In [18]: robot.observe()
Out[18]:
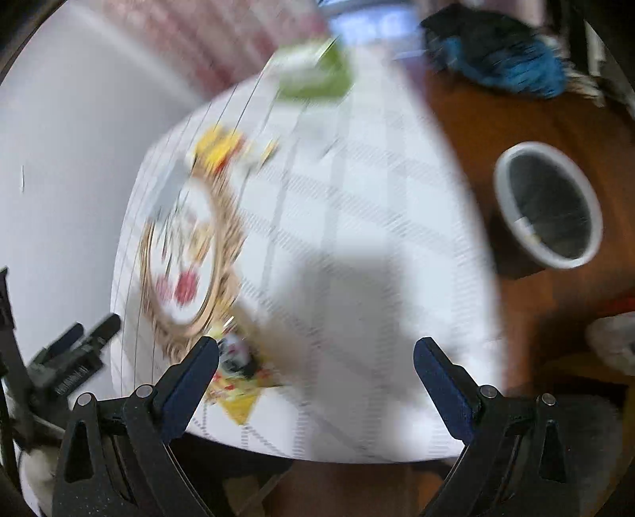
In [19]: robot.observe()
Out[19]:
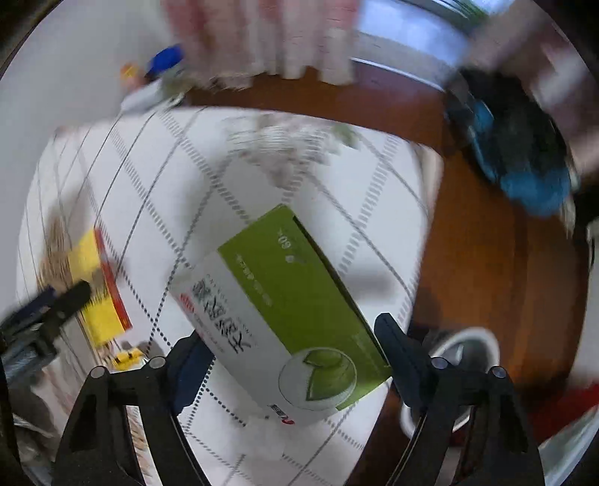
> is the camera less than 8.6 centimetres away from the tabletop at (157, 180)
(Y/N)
N
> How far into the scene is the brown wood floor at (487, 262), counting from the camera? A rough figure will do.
60 centimetres
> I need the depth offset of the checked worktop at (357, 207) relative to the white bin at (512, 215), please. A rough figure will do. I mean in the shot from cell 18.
-8 centimetres
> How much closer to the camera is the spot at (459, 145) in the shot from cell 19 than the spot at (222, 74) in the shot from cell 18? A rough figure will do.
12 centimetres
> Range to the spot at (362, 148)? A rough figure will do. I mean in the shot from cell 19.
17 centimetres
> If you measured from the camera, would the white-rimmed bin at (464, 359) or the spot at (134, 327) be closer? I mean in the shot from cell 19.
the spot at (134, 327)
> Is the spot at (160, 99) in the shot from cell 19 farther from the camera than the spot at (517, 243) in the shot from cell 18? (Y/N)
Y
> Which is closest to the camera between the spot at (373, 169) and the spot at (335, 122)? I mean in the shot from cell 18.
the spot at (373, 169)
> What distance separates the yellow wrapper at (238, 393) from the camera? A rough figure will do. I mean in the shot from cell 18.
19 centimetres
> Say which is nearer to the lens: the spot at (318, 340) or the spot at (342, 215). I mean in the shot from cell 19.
the spot at (318, 340)
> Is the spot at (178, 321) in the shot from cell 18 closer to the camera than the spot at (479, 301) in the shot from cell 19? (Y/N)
Y
